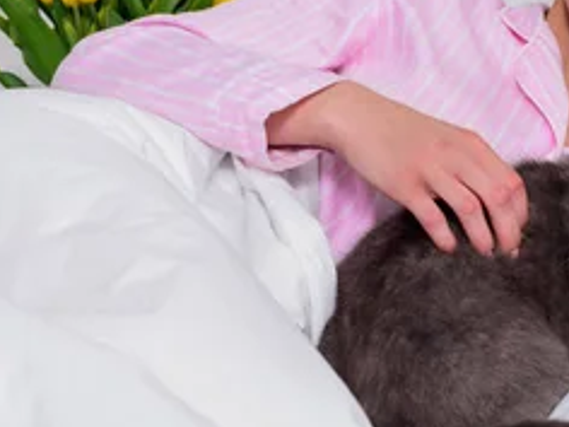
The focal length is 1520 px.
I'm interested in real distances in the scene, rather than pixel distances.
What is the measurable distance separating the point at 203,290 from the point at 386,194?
16.1 inches

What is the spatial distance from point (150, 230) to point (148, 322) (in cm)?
12

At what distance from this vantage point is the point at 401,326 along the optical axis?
1.21m

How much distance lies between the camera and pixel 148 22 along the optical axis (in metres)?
1.48

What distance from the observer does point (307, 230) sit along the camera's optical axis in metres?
1.31

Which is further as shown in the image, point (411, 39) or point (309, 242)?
point (411, 39)

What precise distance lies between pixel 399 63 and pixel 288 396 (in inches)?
27.3

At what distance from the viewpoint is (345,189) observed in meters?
1.49

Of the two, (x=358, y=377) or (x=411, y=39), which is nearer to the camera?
(x=358, y=377)

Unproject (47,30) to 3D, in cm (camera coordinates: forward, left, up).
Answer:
(195, 30, 24)

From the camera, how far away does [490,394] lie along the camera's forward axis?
1.16 m

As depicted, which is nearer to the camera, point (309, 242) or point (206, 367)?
point (206, 367)

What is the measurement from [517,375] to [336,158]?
383 millimetres

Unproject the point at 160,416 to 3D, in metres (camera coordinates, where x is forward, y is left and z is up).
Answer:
(0.82, 0.07, -0.11)

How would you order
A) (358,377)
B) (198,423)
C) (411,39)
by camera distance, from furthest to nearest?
(411,39) → (358,377) → (198,423)

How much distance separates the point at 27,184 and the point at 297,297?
278mm

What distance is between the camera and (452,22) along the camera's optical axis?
1.56m

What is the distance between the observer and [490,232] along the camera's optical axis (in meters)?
1.26

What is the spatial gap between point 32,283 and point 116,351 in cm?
17

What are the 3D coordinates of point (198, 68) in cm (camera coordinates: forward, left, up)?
(136, 8, 13)

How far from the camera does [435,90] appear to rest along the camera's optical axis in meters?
1.50

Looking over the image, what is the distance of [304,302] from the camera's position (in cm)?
128

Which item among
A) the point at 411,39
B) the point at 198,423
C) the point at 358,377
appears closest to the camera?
the point at 198,423
